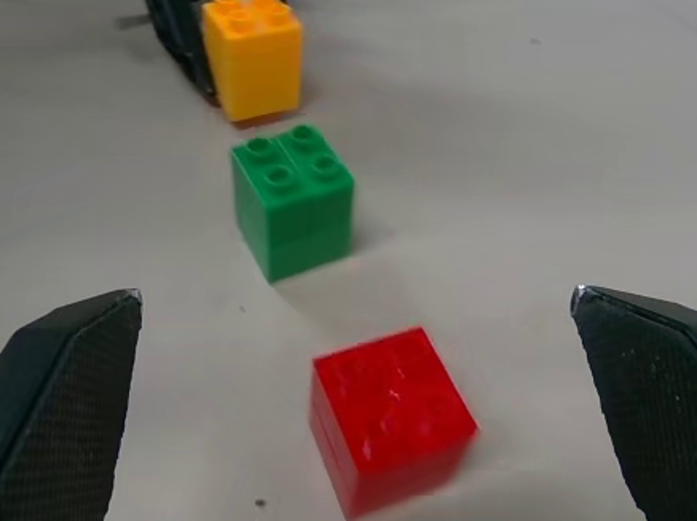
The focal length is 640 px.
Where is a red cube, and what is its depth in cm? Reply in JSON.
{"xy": [389, 416], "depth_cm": 14.2}
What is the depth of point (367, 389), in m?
0.146
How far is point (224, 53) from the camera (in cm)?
23.6
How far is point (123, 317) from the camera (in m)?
0.091
